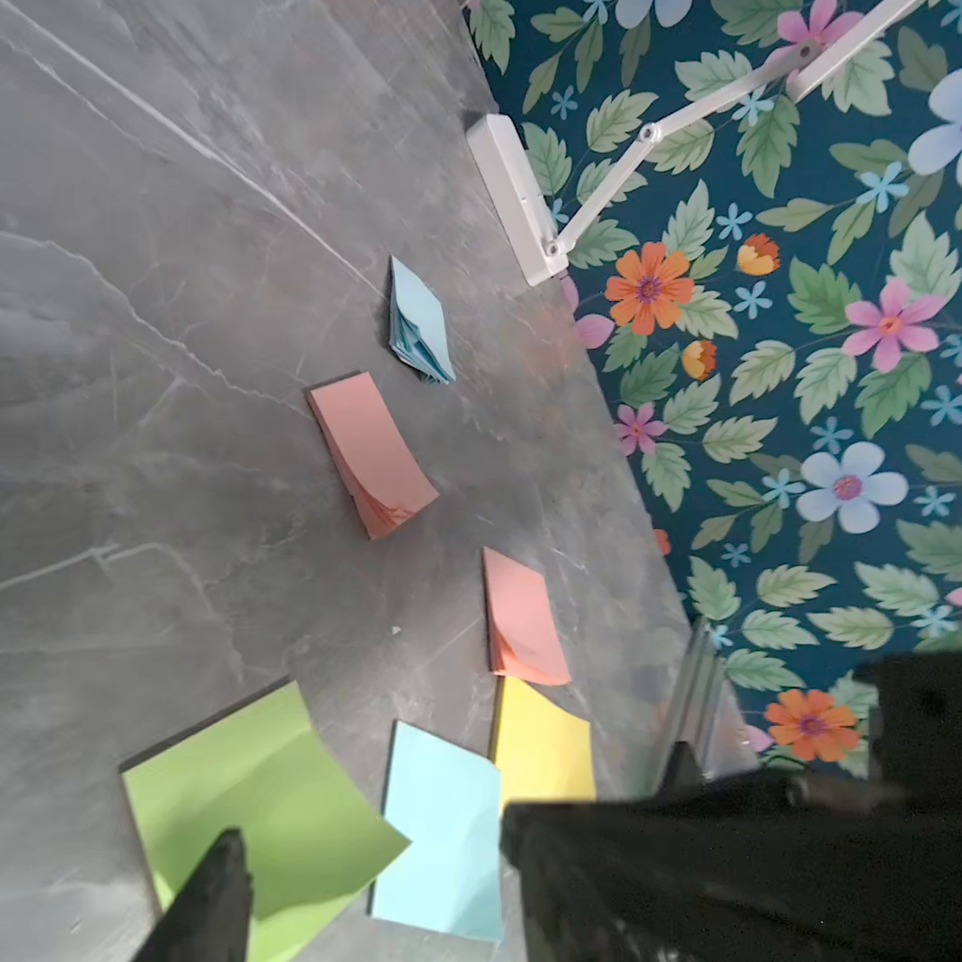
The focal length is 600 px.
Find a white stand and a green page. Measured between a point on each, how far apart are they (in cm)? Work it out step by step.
White stand: at (499, 153), depth ≈ 53.4 cm
Green page: at (255, 775), depth ≈ 22.2 cm
Offset across the image ≈ 41.9 cm
Depth offset = 53.4 - 22.2 = 31.2 cm
Total distance = sqrt(offset across the image^2 + depth offset^2) = sqrt(41.9^2 + 31.2^2) = 52.2 cm
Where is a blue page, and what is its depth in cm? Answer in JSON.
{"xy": [439, 887], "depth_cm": 27.7}
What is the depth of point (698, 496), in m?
0.70
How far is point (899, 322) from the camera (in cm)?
56.4
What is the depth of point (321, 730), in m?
0.25
